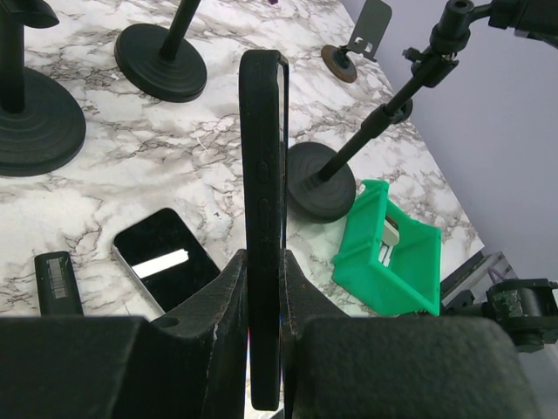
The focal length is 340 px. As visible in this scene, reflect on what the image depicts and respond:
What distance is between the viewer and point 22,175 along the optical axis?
0.948ft

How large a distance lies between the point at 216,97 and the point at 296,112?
0.14 m

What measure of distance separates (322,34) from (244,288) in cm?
74.5

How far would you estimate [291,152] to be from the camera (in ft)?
1.43

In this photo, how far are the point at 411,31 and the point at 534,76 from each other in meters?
0.28

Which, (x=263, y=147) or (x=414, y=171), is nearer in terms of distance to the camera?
(x=263, y=147)

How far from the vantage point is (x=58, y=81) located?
346mm

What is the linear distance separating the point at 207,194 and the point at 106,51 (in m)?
0.21

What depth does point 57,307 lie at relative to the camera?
25.4cm

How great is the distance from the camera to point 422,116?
2.660 ft

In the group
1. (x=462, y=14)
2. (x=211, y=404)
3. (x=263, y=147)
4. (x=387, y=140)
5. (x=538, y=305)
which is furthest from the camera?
(x=387, y=140)

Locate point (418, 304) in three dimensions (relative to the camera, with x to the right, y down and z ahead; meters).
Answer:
(0.162, 0.108, 0.405)

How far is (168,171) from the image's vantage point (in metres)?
0.37

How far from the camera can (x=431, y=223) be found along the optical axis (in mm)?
650

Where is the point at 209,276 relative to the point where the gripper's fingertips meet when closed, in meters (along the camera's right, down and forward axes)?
(-0.065, 0.043, 0.191)

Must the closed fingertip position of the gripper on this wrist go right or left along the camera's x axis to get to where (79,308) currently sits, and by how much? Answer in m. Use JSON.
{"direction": "left", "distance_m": 0.152}

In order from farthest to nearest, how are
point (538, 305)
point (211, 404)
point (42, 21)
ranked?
point (538, 305)
point (42, 21)
point (211, 404)

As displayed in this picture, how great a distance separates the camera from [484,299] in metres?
0.64

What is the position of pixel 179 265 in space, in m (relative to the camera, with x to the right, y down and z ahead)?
(-0.098, 0.050, 0.326)

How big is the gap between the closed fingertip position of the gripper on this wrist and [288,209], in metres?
0.29

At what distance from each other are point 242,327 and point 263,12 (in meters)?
0.66

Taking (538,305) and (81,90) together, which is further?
(538,305)

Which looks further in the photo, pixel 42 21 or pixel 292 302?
pixel 42 21

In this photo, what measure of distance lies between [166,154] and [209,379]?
0.35 metres

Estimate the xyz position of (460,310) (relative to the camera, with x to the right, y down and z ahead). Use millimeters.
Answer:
(278, 150, 528)

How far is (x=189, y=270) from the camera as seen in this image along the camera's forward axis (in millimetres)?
331

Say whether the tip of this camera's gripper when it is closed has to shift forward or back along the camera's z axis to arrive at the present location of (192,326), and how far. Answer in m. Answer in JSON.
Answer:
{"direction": "back", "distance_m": 0.080}
